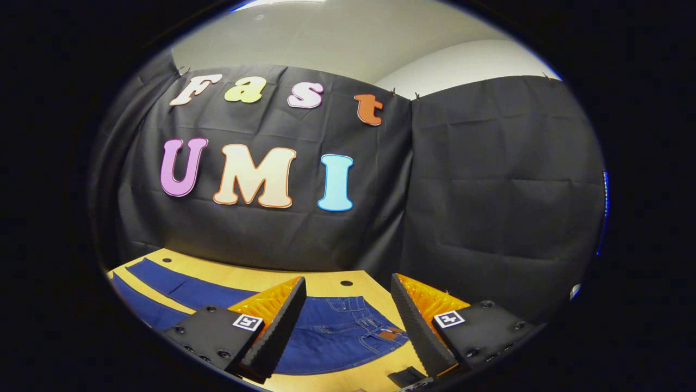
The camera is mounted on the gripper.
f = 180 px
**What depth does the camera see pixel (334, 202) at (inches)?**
Roughly 29.7 inches

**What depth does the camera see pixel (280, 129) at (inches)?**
Roughly 26.0 inches

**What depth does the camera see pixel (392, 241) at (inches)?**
Roughly 35.6 inches

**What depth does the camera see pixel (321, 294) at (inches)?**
Roughly 20.5 inches

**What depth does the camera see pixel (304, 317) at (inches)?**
Roughly 14.1 inches

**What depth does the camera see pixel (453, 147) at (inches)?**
Roughly 30.1 inches

